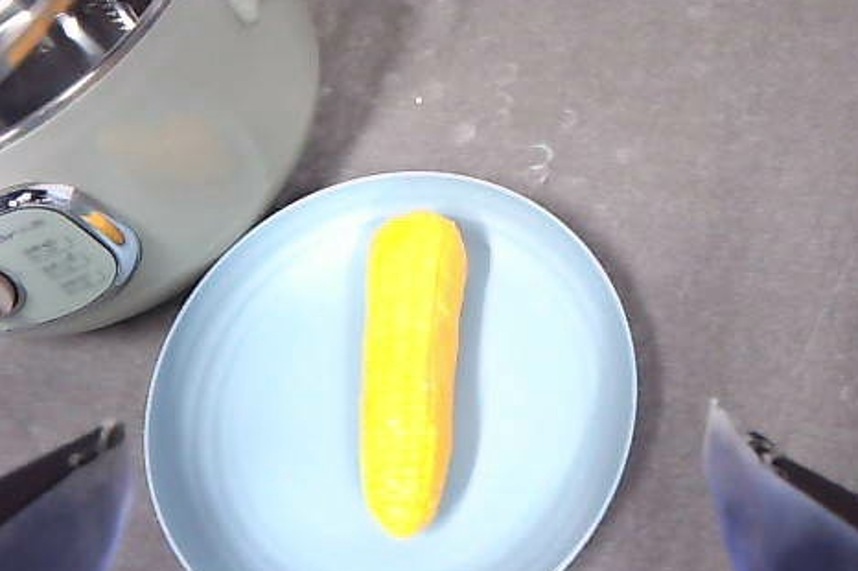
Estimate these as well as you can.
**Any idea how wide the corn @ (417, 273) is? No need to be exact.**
Measured across, the corn @ (417, 273) comes to 0.04 metres.

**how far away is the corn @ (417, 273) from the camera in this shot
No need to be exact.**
The z-distance from the camera to the corn @ (417, 273) is 0.33 metres.

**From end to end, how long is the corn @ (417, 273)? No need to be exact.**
Measured end to end, the corn @ (417, 273) is approximately 0.13 metres.

